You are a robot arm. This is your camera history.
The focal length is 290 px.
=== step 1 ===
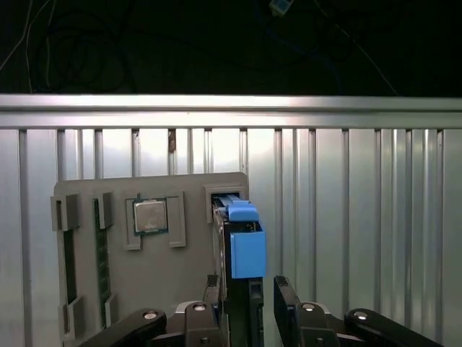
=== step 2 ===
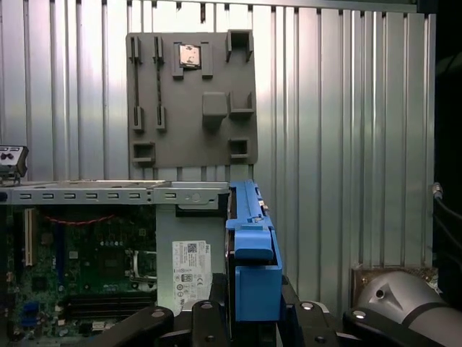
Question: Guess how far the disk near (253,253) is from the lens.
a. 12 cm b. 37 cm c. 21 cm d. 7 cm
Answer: a

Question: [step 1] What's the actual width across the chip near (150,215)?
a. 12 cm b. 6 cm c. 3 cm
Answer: c

